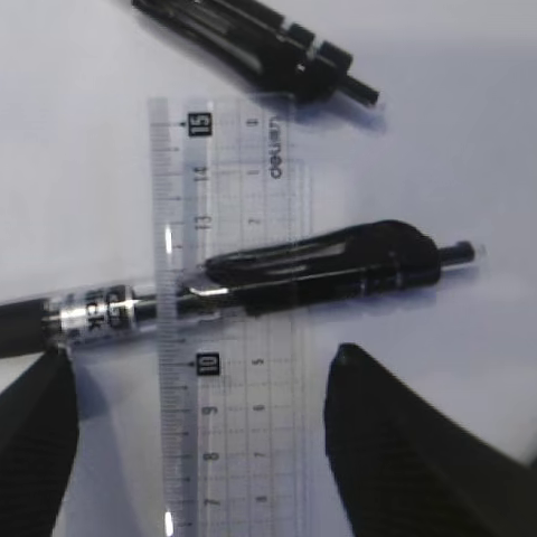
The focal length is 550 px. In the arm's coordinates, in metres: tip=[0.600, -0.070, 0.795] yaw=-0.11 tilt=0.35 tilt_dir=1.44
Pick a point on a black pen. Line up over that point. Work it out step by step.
Black pen: at (180, 295)
Spot straight below the gripper: (197, 357)
Offset right in the image ≈ -0.005 m
Offset up in the image ≈ 0.015 m
Image right, in the arm's axes = (cos(yaw), sin(yaw)) = (cos(-0.11), sin(-0.11)) = (0.994, -0.110)
Image up, in the arm's axes = (-sin(yaw), cos(yaw)) = (0.110, 0.994)
Move = offset right × image right + offset up × image up = -0.005 × (0.994, -0.110) + 0.015 × (0.110, 0.994) = (-0.003, 0.015) m
Goal = tip + move = (0.600, -0.070) + (-0.003, 0.015) = (0.597, -0.055) m
Distance to move = √((-0.003)² + 0.015²) = 0.015 m
Lined up before moving (within 0.02 m)? 0.015 < 0.02, so yes
